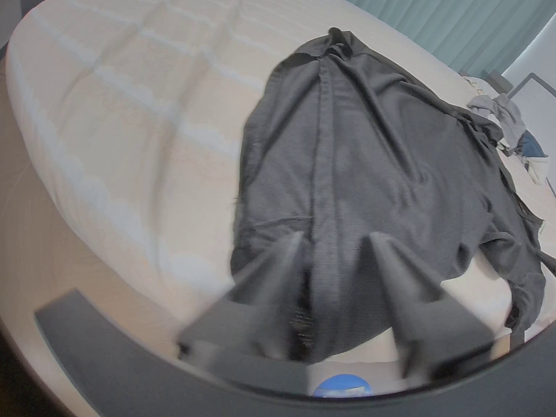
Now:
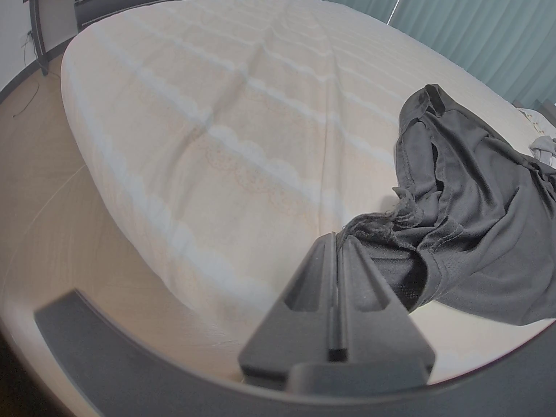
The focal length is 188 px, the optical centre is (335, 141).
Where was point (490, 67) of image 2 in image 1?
[436, 37]
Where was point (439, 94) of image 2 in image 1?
[347, 38]
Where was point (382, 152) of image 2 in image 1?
[252, 79]
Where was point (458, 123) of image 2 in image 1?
[363, 64]
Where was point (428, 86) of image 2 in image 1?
[333, 29]
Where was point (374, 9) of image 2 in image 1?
out of view
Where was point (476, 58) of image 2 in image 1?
[422, 28]
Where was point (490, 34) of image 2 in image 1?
[437, 5]
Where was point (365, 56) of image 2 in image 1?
[279, 10]
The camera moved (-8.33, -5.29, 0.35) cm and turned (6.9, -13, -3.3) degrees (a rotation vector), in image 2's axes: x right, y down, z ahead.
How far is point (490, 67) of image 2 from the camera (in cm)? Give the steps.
Match in image 1: (436, 37)
Lens distortion: too large to triangulate
Estimated depth ≈ 120.7 cm
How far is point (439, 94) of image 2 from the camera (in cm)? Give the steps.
Match in image 1: (347, 38)
Lens distortion: too large to triangulate
Estimated depth ≈ 28.6 cm
